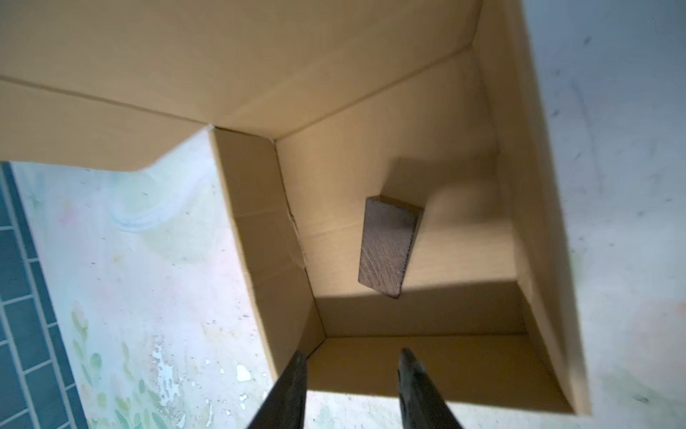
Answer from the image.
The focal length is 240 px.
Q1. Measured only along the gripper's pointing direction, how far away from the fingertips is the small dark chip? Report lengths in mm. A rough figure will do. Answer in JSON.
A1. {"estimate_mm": 71}

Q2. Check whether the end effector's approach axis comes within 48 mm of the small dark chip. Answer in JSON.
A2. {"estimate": true}

